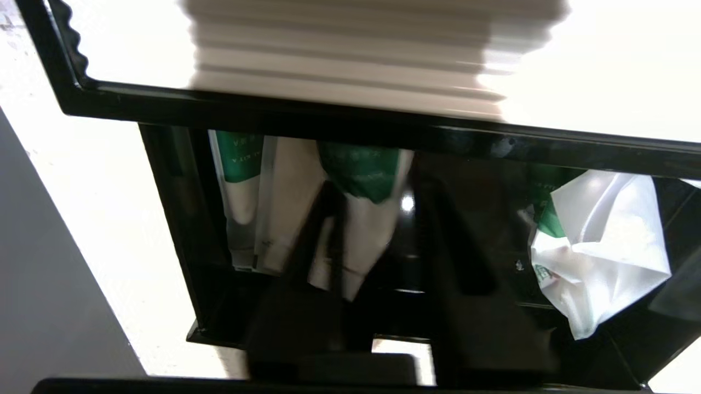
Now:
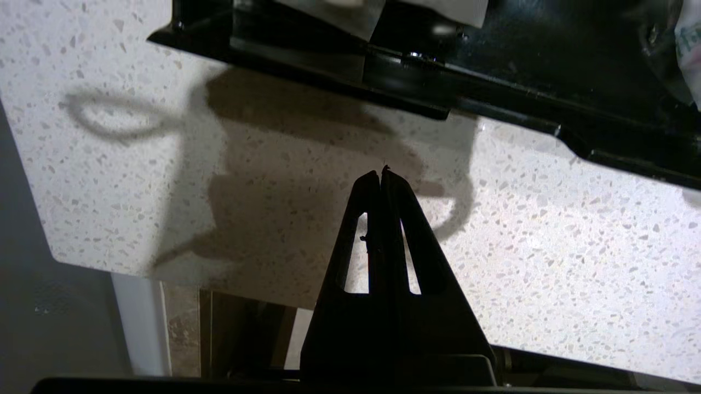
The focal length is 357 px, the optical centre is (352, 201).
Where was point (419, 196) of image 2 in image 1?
hidden
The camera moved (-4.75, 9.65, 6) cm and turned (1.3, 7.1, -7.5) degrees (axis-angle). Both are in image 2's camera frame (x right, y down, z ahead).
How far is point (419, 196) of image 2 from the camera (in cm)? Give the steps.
In image 1: hidden, so can't triangulate
Estimated depth ≈ 17.7 cm
